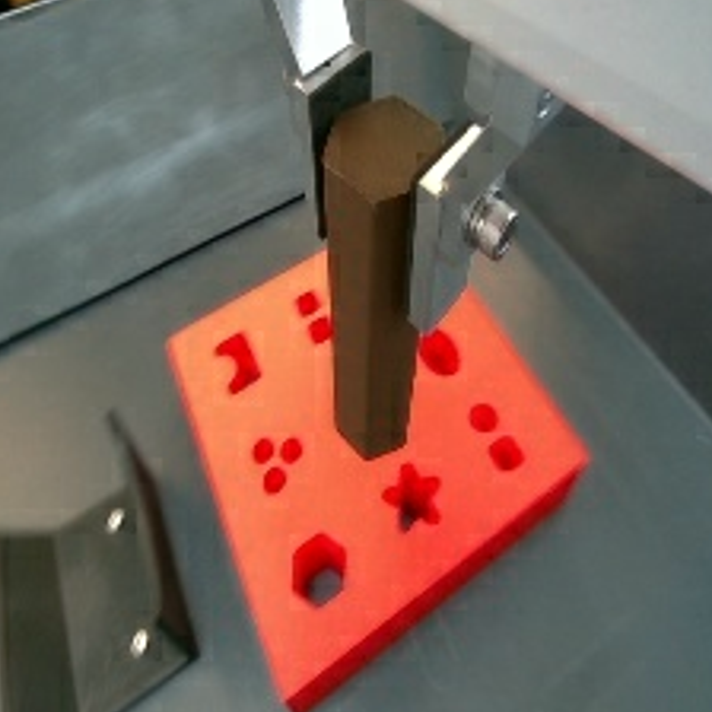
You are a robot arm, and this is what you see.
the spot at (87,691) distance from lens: 322 millimetres
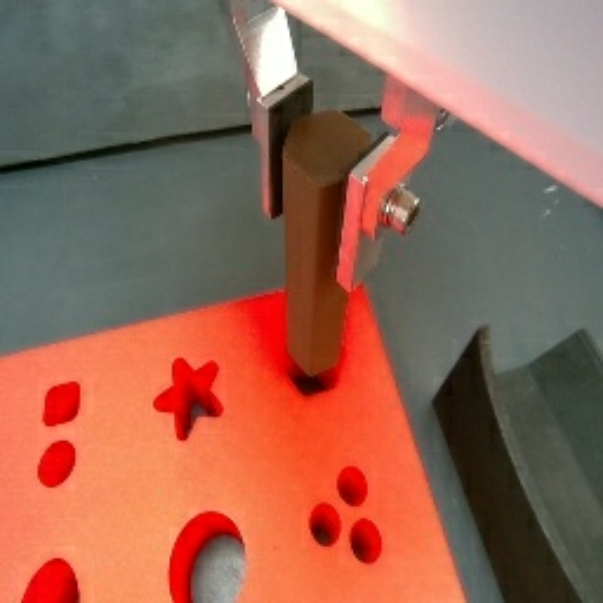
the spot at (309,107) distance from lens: 140 millimetres
